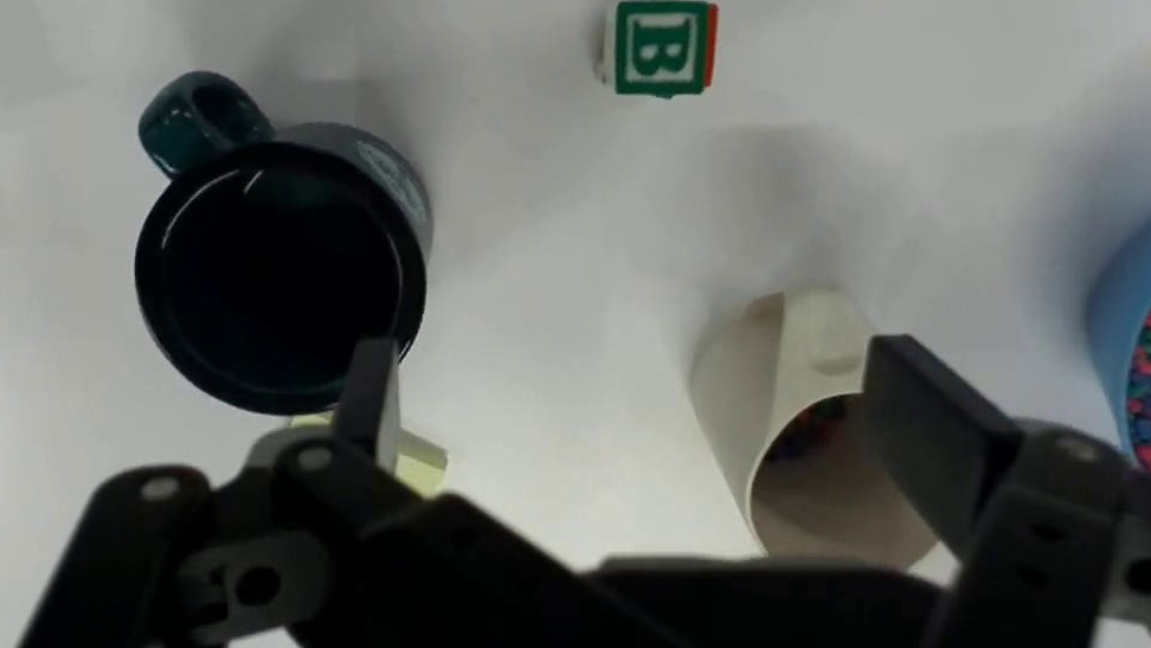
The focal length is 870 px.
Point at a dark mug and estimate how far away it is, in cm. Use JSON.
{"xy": [284, 233], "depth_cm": 38.2}
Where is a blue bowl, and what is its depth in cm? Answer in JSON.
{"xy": [1148, 261], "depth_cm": 35.3}
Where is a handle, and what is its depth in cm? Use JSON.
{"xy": [200, 119], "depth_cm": 30.6}
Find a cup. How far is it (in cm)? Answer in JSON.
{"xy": [779, 364], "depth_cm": 31.6}
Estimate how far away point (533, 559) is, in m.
0.089
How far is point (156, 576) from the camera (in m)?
0.093
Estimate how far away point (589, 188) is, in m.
0.382
